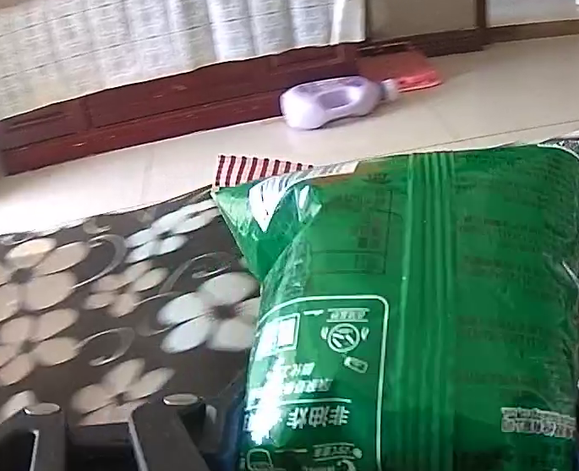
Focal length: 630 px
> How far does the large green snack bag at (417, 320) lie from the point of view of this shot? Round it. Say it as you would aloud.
Four inches.
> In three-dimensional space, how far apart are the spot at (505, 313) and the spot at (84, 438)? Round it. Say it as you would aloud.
Three inches.
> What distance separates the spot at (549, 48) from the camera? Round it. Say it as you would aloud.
Eighty-five inches.
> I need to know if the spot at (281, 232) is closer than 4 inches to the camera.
No.
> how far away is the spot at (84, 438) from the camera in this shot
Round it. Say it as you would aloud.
Four inches.
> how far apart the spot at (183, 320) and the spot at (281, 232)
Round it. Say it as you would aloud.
Nine inches.
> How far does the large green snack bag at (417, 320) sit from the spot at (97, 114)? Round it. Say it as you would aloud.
Seventy-two inches.
